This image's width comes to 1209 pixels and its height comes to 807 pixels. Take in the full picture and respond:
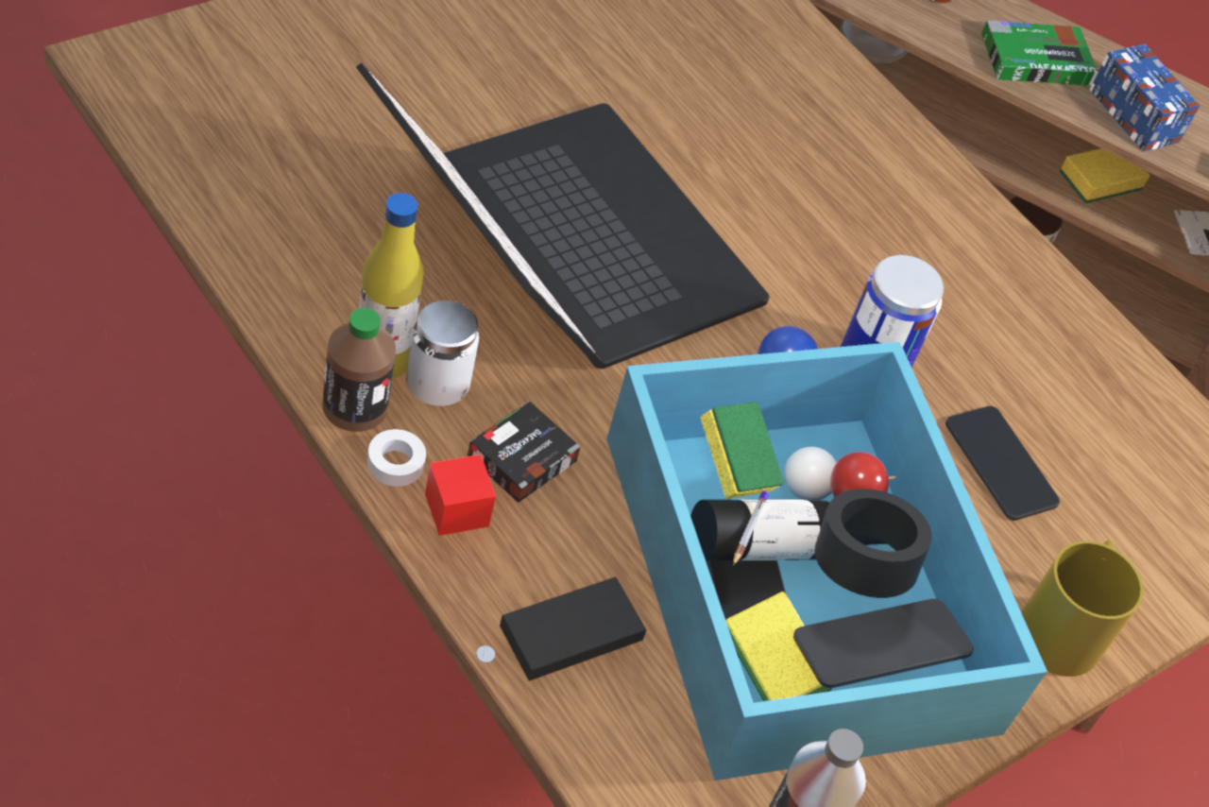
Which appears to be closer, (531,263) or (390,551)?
(390,551)

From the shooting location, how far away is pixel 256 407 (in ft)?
9.527

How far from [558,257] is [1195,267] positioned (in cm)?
102.6

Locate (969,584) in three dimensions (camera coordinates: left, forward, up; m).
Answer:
(-0.357, 1.831, -0.177)

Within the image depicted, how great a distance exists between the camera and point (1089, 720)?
2768 millimetres

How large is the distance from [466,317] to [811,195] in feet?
1.805

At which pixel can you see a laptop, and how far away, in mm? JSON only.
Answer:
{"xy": [593, 231], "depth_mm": 2132}

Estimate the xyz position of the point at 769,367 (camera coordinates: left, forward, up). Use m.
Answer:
(-0.168, 1.912, 0.037)

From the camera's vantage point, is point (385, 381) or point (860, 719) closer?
point (860, 719)

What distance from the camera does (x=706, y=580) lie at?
1724mm

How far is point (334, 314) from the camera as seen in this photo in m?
2.003

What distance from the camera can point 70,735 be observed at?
2.509m

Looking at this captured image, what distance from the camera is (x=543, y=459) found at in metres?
1.896

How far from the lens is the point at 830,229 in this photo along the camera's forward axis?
87.39 inches

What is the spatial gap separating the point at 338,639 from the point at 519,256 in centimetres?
86.0

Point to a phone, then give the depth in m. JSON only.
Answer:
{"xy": [1002, 463], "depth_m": 2.026}

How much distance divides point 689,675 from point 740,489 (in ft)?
0.603

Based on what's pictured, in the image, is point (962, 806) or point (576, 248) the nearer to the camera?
point (576, 248)

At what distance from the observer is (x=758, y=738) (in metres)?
1.683
